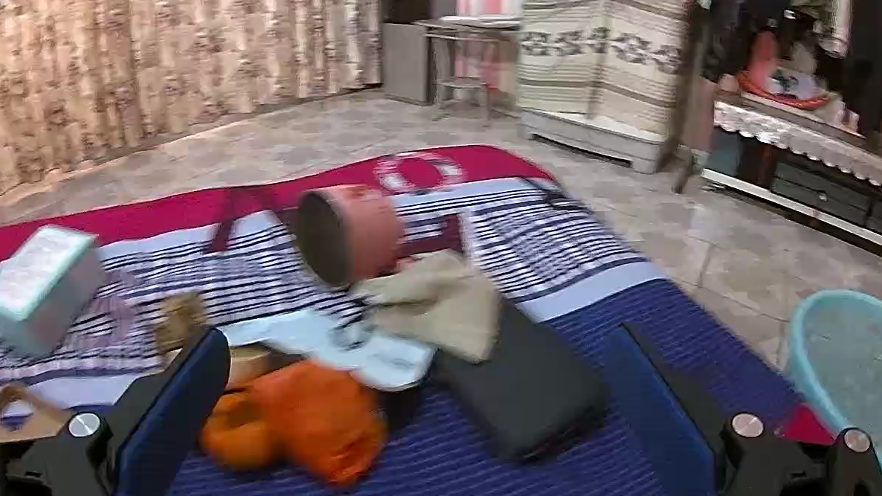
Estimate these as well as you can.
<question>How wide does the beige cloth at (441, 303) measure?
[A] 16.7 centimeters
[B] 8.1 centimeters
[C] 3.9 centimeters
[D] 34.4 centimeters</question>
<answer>B</answer>
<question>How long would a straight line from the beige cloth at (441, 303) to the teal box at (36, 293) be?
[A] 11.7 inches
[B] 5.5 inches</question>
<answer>A</answer>
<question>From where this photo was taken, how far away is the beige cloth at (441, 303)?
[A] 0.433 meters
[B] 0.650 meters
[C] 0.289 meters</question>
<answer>C</answer>
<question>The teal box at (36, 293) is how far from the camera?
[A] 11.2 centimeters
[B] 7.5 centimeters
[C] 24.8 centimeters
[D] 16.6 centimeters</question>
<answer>C</answer>
